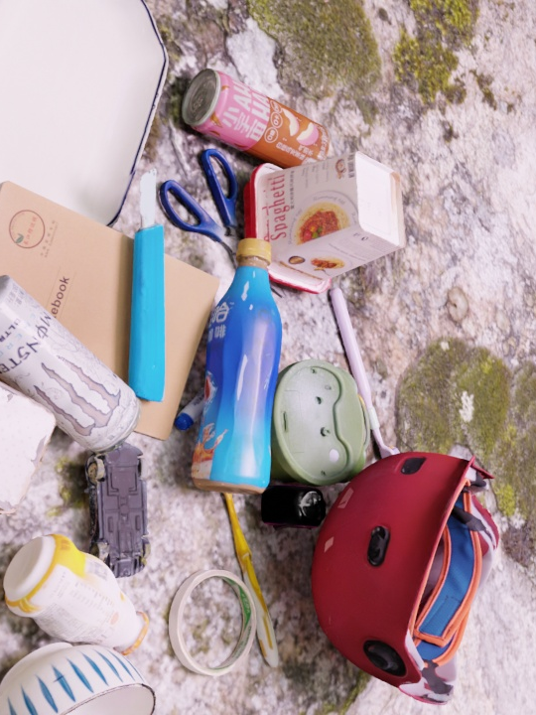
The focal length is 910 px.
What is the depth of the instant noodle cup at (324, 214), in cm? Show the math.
Edge pixels: (243, 220), (403, 220)
Physical size across the view ≈ 15.0 cm
Size in pixels = 403 − 243 = 160 px
Distance = focal length × physical size / size in pixels = 910 × 15.0 / 160 = 85.3 cm
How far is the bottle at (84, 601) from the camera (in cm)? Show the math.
Edge pixels: (12, 557), (141, 643)
Physical size across the view ≈ 11.2 cm
Size in pixels = √((141 − 12)² + (643 − 557)²) = 155 px
Distance = focal length × physical size / size in pixels = 910 × 11.2 / 155 = 65.8 cm
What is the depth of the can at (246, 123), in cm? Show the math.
Edge pixels: (189, 83), (326, 157)
Physical size across the view ≈ 14.9 cm
Size in pixels = √((326 − 189)² + (157 − 83)²) = 156 px
Distance = focal length × physical size / size in pixels = 910 × 14.9 / 156 = 86.9 cm
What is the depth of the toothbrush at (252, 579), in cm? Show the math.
Edge pixels: (228, 493), (274, 667)
Physical size across the view ≈ 15.7 cm
Size in pixels = √((274 − 228)² + (667 − 493)²) = 180 px
Distance = focal length × physical size / size in pixels = 910 × 15.7 / 180 = 79.4 cm
